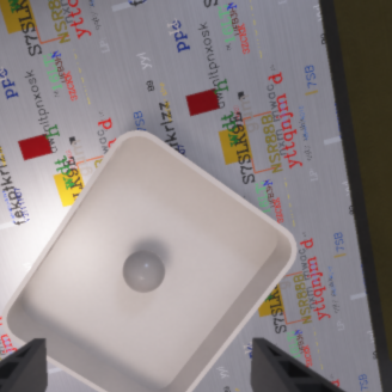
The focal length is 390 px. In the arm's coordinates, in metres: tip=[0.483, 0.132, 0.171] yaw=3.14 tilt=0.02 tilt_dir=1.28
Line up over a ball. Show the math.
Ball: at (143, 270)
Going straight down, the gripper lands at: (151, 215)
Error right in the picture ~ -0.006 m
Error up in the picture ~ -0.041 m
Picture right, in the arm's axes = (cos(yaw), sin(yaw)) = (cos(3.14), sin(3.14)) = (-1.000, 0.002)
Picture up, in the arm's axes = (-sin(yaw), cos(yaw)) = (-0.002, -1.000)
Move = error right * picture right + error up * picture up = -0.006 * (-1.000, 0.002) + (-0.041) * (-0.002, -1.000) = (0.006, 0.041) m
Goal = tip + move = (0.483, 0.132) + (0.006, 0.041) = (0.489, 0.173) m
Length of the move = sqrt(0.006**2 + 0.041**2) = 0.041 m
Already lined up (within 0.02 m)? 0.041 >= 0.02, so no
